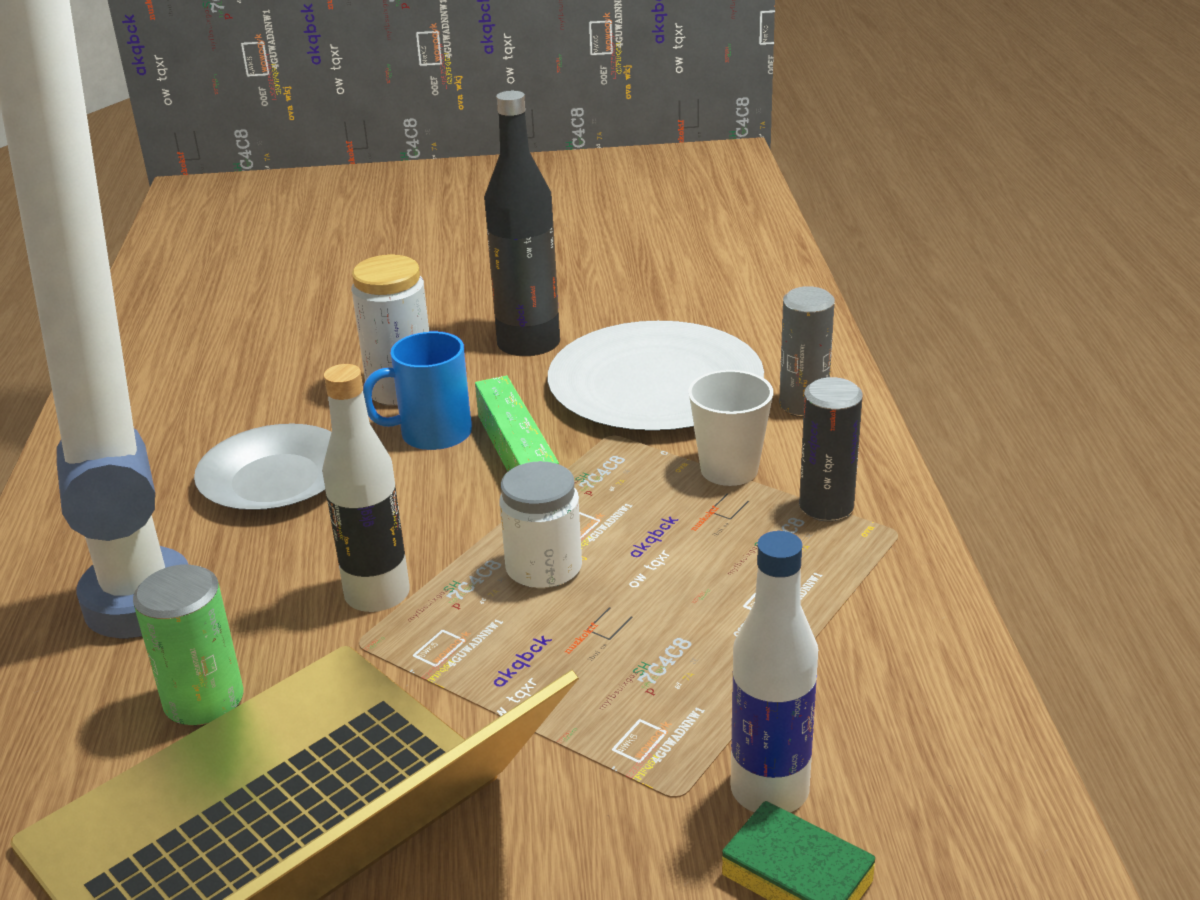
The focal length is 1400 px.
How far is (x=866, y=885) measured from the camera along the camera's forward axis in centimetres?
98.2

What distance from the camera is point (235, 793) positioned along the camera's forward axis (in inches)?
42.08

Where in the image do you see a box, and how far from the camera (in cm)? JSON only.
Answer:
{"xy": [510, 424], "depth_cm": 143.5}

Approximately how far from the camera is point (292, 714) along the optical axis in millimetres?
1140

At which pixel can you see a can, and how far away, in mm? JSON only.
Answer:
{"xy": [804, 344], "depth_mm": 1458}

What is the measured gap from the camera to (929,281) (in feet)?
10.543

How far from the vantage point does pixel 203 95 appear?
6.883 ft

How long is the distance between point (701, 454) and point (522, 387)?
0.274m

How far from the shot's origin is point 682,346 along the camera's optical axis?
163.2cm

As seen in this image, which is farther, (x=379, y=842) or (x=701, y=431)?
(x=701, y=431)

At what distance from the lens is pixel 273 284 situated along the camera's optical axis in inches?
72.08

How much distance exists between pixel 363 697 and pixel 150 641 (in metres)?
0.175

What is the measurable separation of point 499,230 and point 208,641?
63.5 centimetres

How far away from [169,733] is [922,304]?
2.315 metres

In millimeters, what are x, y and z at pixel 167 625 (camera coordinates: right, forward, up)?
(-335, 1086, -136)

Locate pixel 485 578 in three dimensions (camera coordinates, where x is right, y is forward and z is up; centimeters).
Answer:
(-10.6, 129.6, -11.9)

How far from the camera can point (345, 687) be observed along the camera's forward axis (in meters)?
1.164

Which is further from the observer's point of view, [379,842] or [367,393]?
[367,393]

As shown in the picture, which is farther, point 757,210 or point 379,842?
point 757,210
